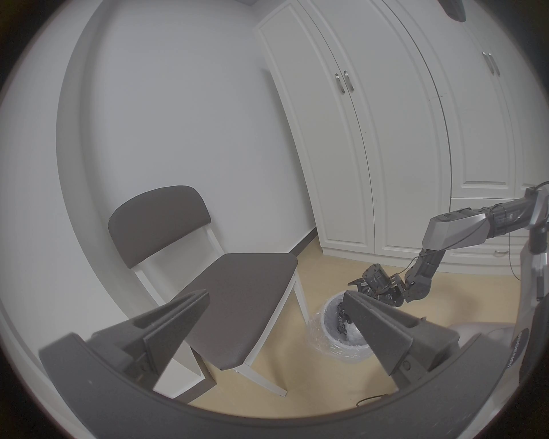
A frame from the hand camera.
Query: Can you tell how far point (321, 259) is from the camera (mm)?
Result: about 1099 mm
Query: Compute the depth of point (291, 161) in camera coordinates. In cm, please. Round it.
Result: about 117 cm
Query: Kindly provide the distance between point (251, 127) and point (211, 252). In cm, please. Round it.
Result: about 81 cm
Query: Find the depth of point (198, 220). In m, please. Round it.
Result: about 0.57 m
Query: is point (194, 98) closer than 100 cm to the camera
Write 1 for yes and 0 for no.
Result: 1
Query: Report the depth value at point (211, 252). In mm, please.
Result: about 731 mm
